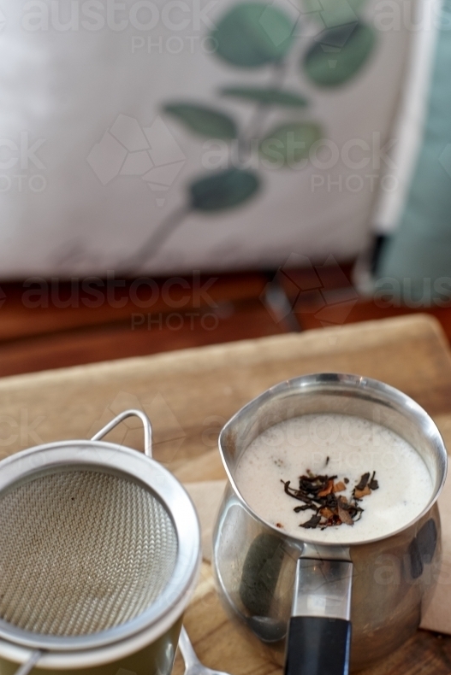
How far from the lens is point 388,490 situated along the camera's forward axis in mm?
443

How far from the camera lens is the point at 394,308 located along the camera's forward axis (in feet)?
3.45

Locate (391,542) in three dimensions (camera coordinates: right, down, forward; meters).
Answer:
(0.08, 0.10, 0.38)

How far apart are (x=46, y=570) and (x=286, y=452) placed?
153 millimetres

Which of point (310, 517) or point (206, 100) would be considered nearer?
point (310, 517)

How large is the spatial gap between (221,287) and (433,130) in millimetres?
328

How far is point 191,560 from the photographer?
358mm

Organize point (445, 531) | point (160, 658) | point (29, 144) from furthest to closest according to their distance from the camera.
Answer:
point (29, 144)
point (445, 531)
point (160, 658)

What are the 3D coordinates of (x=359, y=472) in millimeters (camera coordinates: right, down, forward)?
(75, 75, 457)

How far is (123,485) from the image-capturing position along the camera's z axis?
398mm

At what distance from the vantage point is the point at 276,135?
0.89 m

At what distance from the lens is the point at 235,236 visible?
98 centimetres

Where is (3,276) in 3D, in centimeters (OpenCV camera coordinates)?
(-26, -7, 96)

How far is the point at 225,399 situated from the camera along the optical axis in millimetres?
615

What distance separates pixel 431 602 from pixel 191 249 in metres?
0.58

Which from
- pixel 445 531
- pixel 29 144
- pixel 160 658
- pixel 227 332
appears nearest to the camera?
pixel 160 658

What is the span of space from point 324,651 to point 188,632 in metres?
0.16

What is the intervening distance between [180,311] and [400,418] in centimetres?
59

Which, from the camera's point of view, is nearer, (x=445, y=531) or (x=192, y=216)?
(x=445, y=531)

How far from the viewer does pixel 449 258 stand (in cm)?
99

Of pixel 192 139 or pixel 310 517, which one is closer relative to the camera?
pixel 310 517

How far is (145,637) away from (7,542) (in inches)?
3.3

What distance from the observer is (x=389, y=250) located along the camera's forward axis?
1003 millimetres
